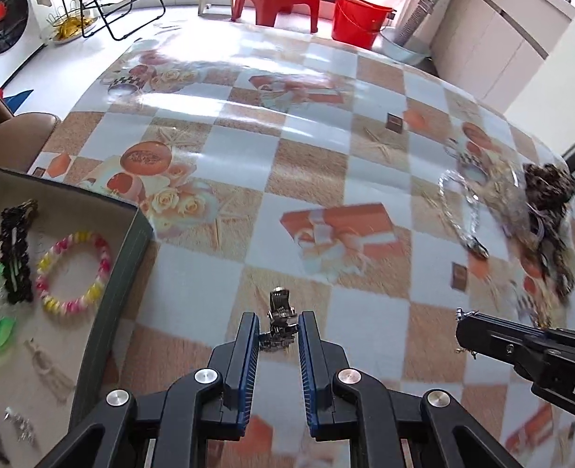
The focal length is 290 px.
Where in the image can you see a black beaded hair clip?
[15, 249]

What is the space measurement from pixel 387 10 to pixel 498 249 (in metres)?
1.491

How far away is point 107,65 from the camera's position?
3.707 feet

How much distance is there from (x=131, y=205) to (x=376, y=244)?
7.43 inches

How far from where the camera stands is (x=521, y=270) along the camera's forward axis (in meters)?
0.242

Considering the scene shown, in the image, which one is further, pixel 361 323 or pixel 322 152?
pixel 322 152

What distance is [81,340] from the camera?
16.3 cm

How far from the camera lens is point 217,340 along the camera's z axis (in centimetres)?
18.4

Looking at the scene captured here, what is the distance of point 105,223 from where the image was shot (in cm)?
19.6

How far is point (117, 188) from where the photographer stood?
0.727 ft

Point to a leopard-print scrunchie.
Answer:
(549, 188)

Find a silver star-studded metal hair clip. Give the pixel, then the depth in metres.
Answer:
[281, 324], 0.127 metres

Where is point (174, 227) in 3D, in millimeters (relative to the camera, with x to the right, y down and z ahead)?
(-87, -5, 214)

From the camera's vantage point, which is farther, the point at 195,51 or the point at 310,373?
the point at 195,51

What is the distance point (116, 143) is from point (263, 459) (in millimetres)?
299

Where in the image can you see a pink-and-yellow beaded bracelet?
(74, 273)

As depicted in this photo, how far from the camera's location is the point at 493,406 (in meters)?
0.179

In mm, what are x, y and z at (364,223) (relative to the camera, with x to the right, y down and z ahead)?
(64, -9, 237)

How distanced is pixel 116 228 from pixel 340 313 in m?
0.182

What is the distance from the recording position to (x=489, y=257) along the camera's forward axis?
242mm
